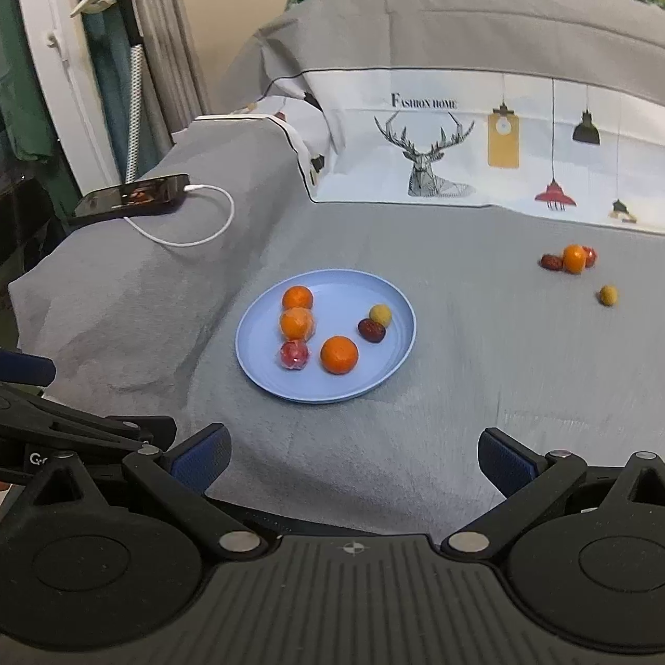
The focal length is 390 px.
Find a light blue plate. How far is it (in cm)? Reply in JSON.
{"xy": [395, 347], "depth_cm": 41.0}
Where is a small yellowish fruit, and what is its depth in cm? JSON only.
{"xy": [381, 314], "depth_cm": 42.9}
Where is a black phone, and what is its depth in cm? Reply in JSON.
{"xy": [133, 196], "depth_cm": 39.5}
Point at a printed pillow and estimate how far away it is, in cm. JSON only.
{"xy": [540, 155], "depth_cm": 61.5}
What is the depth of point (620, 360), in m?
0.370
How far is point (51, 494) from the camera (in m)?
0.064
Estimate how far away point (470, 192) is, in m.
0.638
